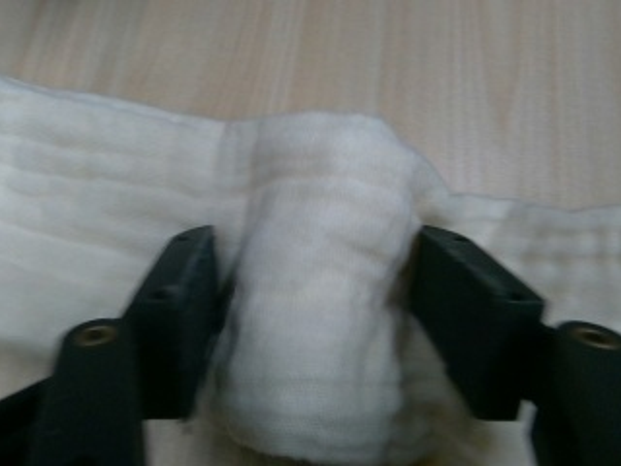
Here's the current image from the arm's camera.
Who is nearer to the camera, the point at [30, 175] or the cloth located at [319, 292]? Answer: The cloth located at [319, 292].
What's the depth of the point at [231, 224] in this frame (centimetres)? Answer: About 9.8cm.
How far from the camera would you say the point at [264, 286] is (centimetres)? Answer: About 8.4cm.
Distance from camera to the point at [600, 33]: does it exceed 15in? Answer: No.
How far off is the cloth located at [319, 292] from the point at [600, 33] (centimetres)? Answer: About 14.4cm.
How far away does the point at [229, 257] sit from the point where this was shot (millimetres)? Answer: About 96mm.
